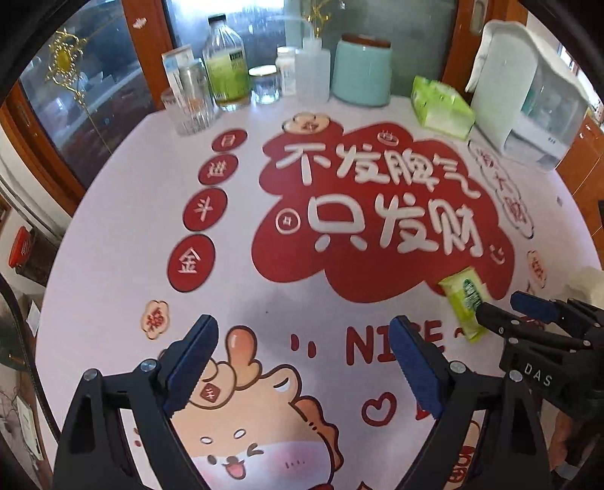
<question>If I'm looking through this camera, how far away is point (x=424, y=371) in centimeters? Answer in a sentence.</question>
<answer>Along the camera's viewing axis, point (x=424, y=371) is 7.2 cm out.</answer>
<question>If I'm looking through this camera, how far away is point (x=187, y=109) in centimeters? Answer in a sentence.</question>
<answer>Along the camera's viewing axis, point (x=187, y=109) is 30.3 cm out.</answer>
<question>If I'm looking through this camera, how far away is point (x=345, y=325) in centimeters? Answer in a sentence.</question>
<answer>Along the camera's viewing axis, point (x=345, y=325) is 18.3 cm out.</answer>
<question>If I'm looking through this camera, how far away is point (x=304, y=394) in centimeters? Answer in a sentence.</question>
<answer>Along the camera's viewing axis, point (x=304, y=394) is 15.8 cm out.</answer>
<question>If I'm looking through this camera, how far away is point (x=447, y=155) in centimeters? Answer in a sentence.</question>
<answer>Along the camera's viewing axis, point (x=447, y=155) is 28.8 cm out.</answer>
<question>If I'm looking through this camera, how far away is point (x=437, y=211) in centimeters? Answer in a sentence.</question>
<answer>Along the camera's viewing axis, point (x=437, y=211) is 23.5 cm out.</answer>
